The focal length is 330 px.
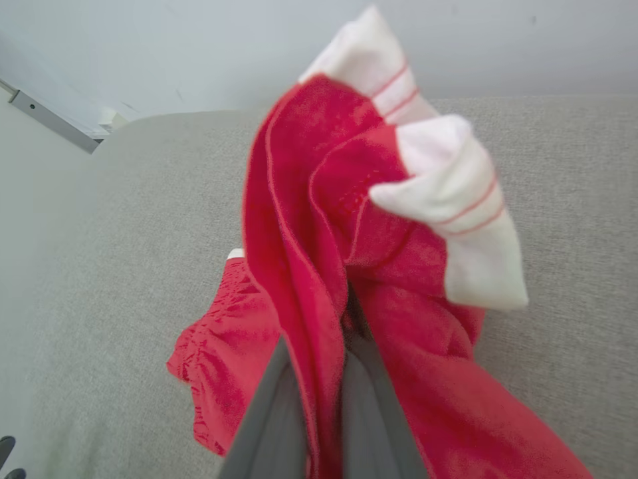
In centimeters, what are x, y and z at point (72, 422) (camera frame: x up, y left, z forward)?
(-18.2, 24.6, 32.1)

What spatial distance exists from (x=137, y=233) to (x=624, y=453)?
1.470 feet

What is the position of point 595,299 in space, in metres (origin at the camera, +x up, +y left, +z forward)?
(-0.034, -0.157, 0.177)

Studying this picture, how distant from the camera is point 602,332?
16.9 centimetres

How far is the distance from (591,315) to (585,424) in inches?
2.24

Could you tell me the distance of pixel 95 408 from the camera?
12.26 inches

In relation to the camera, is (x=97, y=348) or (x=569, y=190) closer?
(x=569, y=190)

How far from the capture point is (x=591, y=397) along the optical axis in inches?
6.25

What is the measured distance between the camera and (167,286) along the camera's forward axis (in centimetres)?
32.4

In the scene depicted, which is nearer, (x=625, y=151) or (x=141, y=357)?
(x=625, y=151)

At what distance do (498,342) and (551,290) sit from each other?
45mm

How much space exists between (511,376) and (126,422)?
30.9 centimetres

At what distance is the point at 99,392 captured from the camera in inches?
12.45

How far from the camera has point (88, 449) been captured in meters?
0.299

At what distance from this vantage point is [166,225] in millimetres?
369

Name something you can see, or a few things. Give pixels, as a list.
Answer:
- shorts (318, 200)

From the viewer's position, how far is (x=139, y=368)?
11.79 inches
